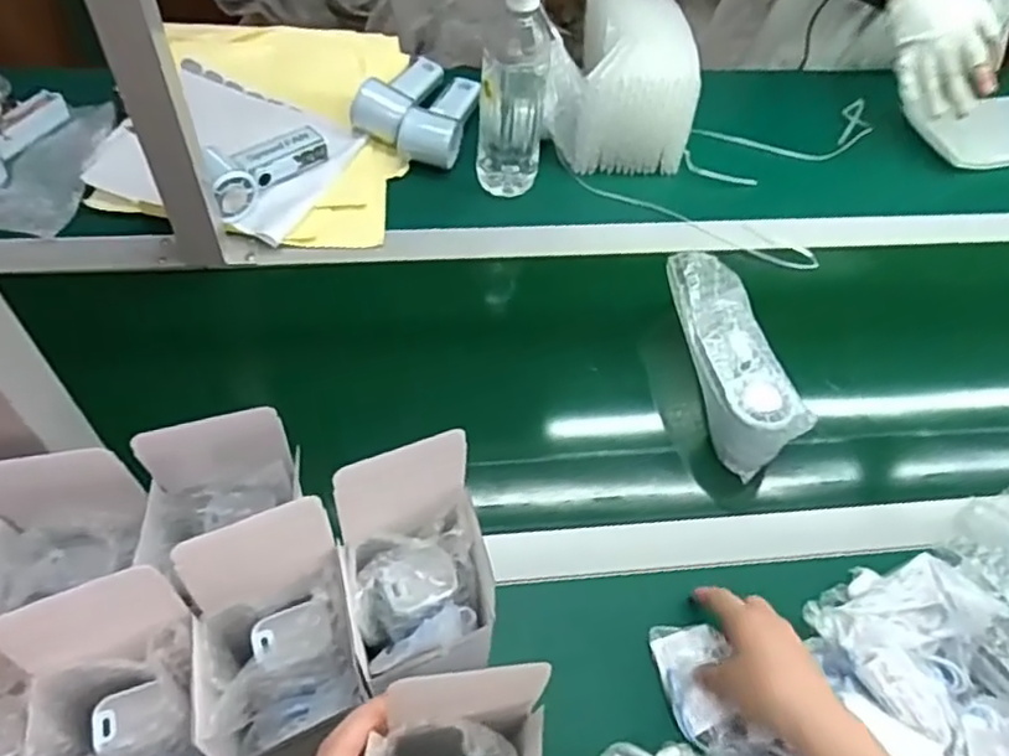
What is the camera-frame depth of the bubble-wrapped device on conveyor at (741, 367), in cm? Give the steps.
Opposite edges: (668, 258), (776, 455)
True size across the view ≈ 20.2 cm
Size in pixels = √((776 - 668)² + (455 - 258)²) = 225 px
Focal length ≈ 760 px
Distance from the camera = focal length × true size / size in pixels = 760 × 20.2 / 225 = 68.2 cm
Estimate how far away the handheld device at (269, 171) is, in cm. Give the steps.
Opposite edges: (209, 181), (328, 157)
True size across the view ≈ 12.6 cm
Size in pixels = √((328 - 209)² + (181 - 157)²) = 121 px
Distance from the camera = focal length × true size / size in pixels = 760 × 12.6 / 121 = 79.1 cm
